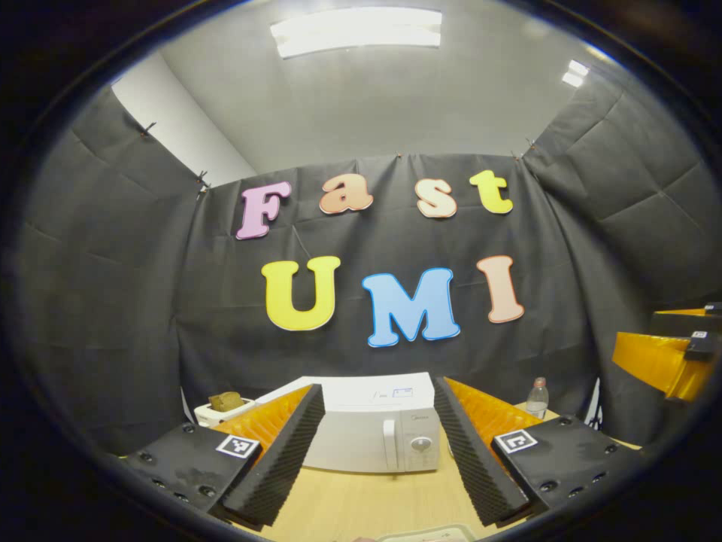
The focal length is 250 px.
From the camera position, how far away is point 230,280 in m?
1.00

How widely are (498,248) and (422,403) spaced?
0.84 m

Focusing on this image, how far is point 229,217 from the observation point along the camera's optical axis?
1.14 metres

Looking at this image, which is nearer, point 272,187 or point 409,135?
point 272,187

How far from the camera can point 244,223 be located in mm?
1116

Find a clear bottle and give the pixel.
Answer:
(536, 397)

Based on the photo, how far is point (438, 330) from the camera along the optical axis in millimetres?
865

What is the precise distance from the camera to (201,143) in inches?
66.53

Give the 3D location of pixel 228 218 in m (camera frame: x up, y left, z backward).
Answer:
(0.323, 0.724, -1.137)

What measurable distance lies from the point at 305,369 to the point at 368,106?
2.66 meters

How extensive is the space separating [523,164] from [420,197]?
71.7 centimetres

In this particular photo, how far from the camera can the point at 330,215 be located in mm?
1082

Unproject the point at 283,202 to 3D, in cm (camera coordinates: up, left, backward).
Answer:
(40.2, 40.4, -114.9)

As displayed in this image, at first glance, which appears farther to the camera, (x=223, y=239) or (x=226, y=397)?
(x=223, y=239)

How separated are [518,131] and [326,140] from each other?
228.7 cm

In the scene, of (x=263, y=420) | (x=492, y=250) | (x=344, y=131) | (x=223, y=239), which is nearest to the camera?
(x=263, y=420)

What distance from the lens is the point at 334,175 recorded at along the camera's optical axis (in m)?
1.18

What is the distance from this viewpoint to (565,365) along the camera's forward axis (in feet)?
2.15

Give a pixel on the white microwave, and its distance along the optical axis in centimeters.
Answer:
(363, 429), 40.0 centimeters
